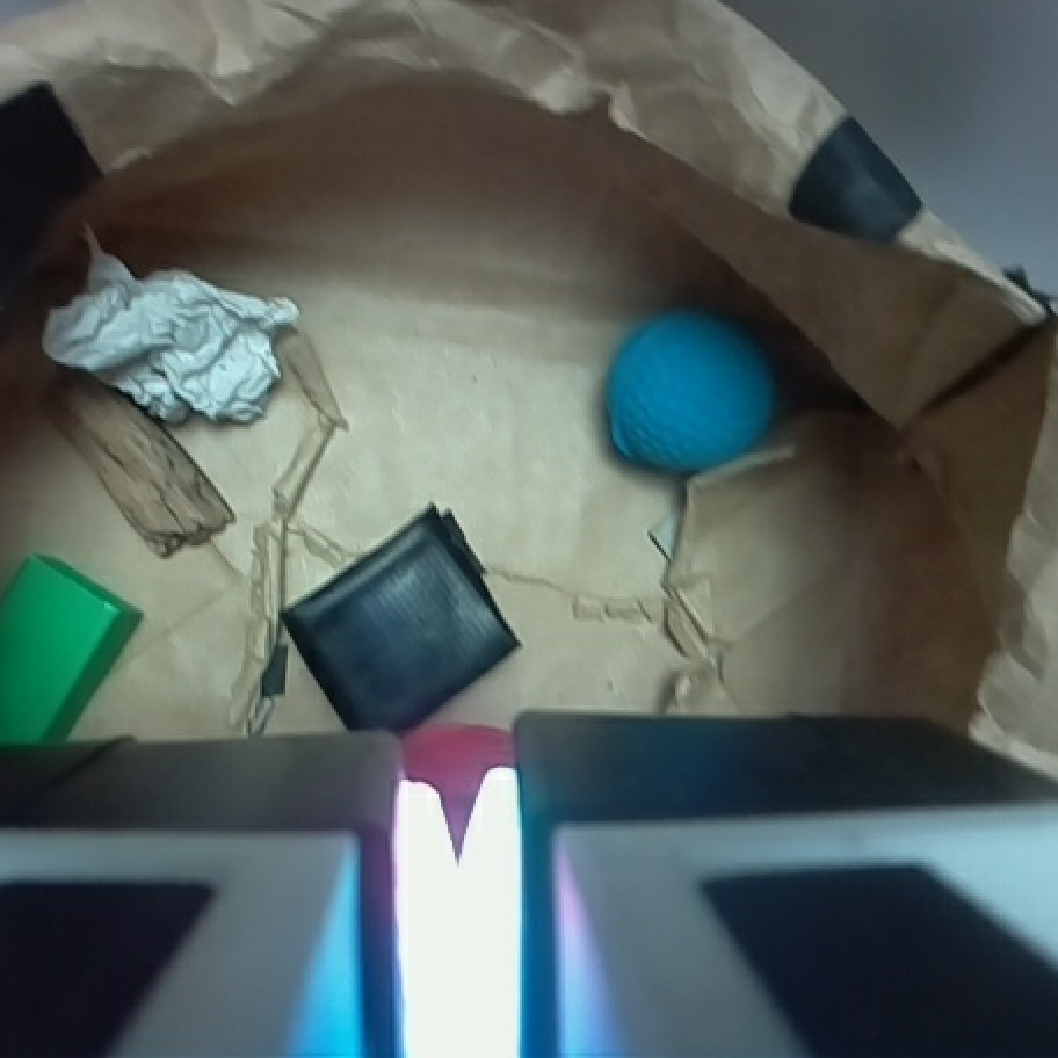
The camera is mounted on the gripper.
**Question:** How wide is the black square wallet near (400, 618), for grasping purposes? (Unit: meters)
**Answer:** 0.05

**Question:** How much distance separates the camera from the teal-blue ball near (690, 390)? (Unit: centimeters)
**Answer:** 18

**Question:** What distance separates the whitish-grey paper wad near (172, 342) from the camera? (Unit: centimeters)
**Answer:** 18

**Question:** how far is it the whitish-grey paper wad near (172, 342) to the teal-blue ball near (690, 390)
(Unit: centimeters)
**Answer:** 12

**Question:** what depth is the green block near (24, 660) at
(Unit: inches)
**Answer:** 7

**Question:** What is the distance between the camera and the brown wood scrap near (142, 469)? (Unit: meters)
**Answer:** 0.19

